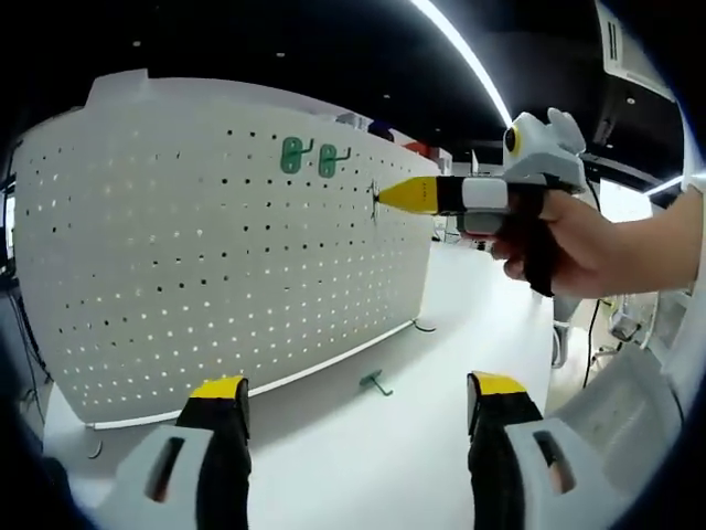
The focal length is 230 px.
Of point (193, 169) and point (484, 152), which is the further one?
point (484, 152)

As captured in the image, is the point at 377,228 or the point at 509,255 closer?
the point at 509,255

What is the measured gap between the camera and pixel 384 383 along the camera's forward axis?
0.339m

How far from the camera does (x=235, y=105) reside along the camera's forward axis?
174mm

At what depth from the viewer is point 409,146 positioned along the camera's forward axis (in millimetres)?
4085

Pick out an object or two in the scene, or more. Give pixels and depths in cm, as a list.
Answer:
- spare hook [372,380]: 34.0 cm
- table [364,464]: 19.5 cm
- white pegboard [166,276]: 17.6 cm

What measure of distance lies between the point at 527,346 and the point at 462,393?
26.8cm

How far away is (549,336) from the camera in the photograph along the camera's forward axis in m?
0.459

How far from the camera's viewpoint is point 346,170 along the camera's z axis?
299mm

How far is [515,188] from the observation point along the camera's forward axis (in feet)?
0.411

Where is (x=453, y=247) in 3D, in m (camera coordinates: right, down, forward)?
(0.797, -0.180, 1.787)

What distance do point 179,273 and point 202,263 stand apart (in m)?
0.028

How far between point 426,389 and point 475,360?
14.4 centimetres

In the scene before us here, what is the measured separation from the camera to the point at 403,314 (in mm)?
503

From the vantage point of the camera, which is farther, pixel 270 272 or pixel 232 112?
pixel 270 272

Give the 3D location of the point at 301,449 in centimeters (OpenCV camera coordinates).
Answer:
(-6.4, 20.9, 20.8)

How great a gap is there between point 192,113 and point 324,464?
1.286 feet

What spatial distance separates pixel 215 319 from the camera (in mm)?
225
